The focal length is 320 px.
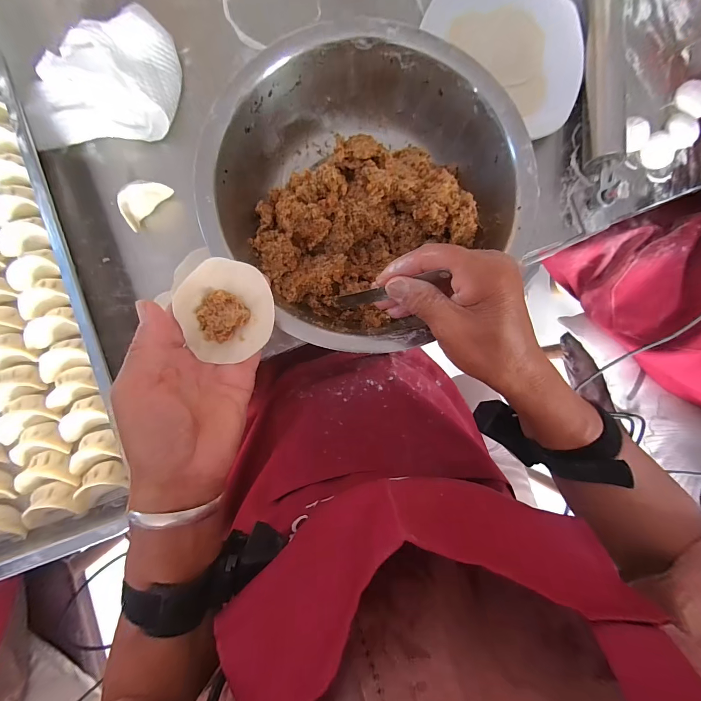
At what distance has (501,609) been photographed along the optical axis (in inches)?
7.31

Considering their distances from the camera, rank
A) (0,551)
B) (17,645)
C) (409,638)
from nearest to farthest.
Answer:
(409,638) → (0,551) → (17,645)

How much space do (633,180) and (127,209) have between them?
1.838 ft

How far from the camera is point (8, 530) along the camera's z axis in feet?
1.011

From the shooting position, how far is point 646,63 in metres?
0.384

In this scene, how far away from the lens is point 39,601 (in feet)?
1.637

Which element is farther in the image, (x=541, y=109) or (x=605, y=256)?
(x=605, y=256)

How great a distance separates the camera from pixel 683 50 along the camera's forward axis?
1.262 ft

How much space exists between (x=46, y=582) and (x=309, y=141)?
0.751m

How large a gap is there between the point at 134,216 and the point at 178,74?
0.166m

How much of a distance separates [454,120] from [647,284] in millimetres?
376

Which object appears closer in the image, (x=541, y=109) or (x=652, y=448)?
(x=541, y=109)

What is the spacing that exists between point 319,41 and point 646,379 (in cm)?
61.8

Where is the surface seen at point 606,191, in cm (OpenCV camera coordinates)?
(26.7, -16.6, 33.8)

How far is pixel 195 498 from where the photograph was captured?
8.06 inches

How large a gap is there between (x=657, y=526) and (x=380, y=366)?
0.269 m

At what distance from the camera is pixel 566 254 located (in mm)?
534

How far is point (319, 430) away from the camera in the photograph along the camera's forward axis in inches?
13.85

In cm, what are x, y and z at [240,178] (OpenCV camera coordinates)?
(-10.4, -16.4, 30.7)

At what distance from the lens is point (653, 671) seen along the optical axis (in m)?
0.124

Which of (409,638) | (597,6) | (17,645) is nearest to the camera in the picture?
(409,638)

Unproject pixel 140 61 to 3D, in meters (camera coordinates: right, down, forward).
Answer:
(-0.215, -0.296, 0.332)

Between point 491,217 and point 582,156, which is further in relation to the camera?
point 582,156
